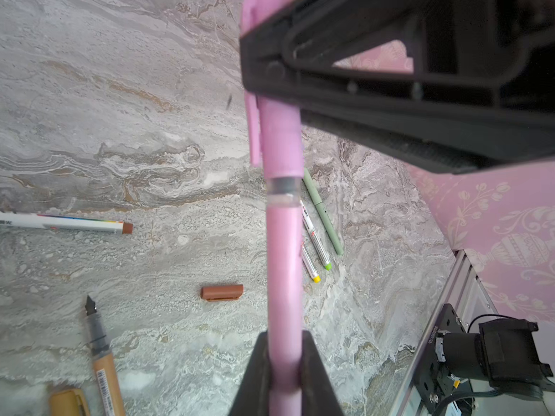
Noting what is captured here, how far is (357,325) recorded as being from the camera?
0.339m

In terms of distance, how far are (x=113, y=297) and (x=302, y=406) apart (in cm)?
20.2

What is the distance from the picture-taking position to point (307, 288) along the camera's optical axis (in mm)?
315

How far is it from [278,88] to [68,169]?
240mm

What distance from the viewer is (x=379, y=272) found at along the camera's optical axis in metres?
0.404

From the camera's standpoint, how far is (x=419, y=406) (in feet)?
1.151

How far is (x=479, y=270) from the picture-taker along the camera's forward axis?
0.614 m

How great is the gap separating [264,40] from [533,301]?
828mm

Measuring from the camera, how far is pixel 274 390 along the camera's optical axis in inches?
2.92

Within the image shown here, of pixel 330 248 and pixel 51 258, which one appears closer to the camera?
pixel 51 258

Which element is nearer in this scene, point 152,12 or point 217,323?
point 217,323

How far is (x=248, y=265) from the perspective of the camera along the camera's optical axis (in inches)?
11.08

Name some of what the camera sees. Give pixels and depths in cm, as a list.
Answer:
- pink cap (278,141): 7.1 cm
- pink pen (282,263): 7.2 cm

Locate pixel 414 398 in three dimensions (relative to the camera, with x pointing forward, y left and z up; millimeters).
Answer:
(352, -205, -265)

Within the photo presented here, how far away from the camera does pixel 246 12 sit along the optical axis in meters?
0.076

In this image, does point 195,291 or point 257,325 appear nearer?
point 195,291

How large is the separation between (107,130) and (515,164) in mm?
306

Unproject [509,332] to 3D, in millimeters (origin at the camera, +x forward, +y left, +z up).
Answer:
(326, -328, -164)
